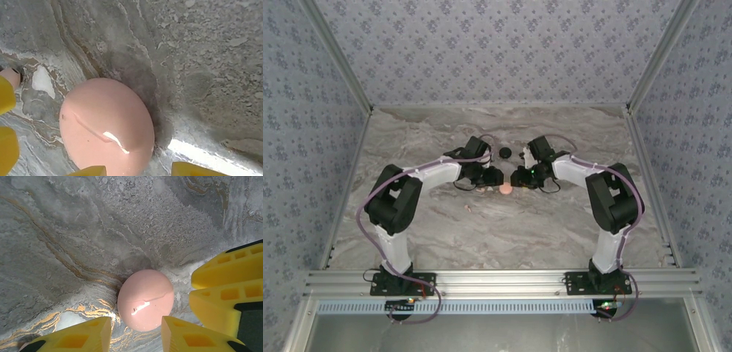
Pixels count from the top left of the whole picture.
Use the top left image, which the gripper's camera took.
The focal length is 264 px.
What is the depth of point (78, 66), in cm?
14.0
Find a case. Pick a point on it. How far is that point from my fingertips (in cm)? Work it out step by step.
Where the fingertips would meet: at (138, 175), depth ≈ 9.3 cm
Case: at (108, 129), depth ≈ 10.7 cm
Ahead = object depth - fingertip depth = 10.7 - 9.3 = 1.4 cm
Right of the fingertips ≈ -1.2 cm
Down from the fingertips ≈ -1.4 cm
Total distance = sqrt(ahead^2 + right^2 + down^2) = sqrt(1.4^2 + (-1.2)^2 + (-1.4)^2) = 2.3 cm
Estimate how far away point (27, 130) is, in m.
0.180
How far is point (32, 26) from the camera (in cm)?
15.5
